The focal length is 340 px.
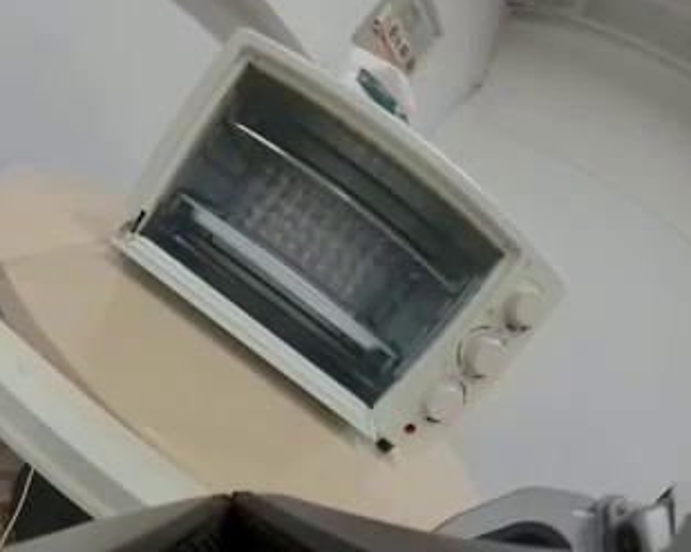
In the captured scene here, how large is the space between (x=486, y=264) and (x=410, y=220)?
8.8 cm

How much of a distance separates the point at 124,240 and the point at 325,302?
222 millimetres

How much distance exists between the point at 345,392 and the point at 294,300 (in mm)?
112

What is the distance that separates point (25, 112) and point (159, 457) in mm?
1106

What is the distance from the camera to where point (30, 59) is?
59.5cm

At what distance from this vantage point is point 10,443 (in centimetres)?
9.6

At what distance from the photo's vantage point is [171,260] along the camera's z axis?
31.2cm

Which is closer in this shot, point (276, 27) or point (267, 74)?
point (267, 74)

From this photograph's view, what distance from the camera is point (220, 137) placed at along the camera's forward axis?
0.343 metres

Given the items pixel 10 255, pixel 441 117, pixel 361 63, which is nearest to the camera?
pixel 10 255

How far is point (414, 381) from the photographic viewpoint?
1.126 ft

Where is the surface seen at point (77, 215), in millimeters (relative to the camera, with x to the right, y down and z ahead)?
(-301, -85, 310)

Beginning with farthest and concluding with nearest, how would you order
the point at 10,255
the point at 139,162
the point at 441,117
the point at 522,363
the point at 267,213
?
the point at 441,117 → the point at 522,363 → the point at 139,162 → the point at 267,213 → the point at 10,255

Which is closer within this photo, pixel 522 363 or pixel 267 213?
pixel 267 213

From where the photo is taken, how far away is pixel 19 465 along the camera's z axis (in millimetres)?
479

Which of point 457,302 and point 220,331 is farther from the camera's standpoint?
point 457,302

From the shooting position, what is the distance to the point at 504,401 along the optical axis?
4.826 ft

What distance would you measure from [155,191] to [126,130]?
0.898m

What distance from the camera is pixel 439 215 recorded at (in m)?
0.371

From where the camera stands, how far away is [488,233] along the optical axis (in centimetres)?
34.3

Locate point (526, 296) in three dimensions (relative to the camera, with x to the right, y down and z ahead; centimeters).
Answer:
(17.5, 1.5, 33.5)

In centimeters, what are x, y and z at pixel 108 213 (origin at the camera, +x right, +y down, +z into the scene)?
(-32.1, -10.2, 39.6)

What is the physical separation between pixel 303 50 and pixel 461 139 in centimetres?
114.3
